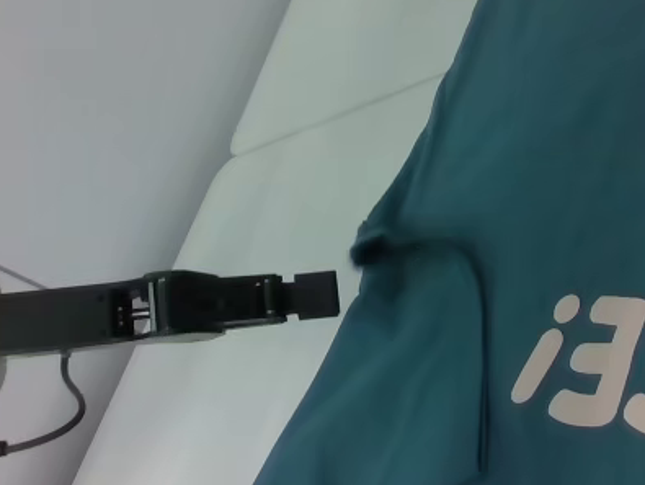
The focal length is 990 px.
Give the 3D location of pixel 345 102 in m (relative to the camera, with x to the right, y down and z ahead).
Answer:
(0.017, -0.105, 0.732)

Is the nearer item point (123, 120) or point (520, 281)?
point (520, 281)

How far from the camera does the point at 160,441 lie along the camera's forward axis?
721 mm

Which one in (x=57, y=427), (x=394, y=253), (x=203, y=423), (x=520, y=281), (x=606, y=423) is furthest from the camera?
(x=57, y=427)

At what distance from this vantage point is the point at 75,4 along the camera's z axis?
2.837 feet

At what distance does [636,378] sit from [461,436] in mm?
93

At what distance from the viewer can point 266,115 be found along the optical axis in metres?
0.87

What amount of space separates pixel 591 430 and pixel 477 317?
0.10 meters

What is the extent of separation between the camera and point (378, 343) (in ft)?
1.72

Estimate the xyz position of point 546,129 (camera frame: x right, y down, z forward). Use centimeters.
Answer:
(11.2, -5.7, 49.3)

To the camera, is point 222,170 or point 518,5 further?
point 222,170

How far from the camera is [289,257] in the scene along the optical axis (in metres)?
0.68

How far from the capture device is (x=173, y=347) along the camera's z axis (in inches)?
31.07

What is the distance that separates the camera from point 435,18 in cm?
66.7

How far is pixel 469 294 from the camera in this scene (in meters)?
0.48

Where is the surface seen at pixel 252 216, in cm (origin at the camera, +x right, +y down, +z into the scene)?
(-5.5, -2.1, 78.1)

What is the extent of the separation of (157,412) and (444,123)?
326mm

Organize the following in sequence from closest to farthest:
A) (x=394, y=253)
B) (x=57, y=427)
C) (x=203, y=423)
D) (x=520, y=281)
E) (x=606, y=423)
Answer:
(x=606, y=423) < (x=520, y=281) < (x=394, y=253) < (x=203, y=423) < (x=57, y=427)

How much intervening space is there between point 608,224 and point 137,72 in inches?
22.57

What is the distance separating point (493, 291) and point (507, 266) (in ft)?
0.04

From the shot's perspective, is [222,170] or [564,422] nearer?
[564,422]

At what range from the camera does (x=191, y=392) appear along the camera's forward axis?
0.71 meters

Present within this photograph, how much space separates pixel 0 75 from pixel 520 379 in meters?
0.58
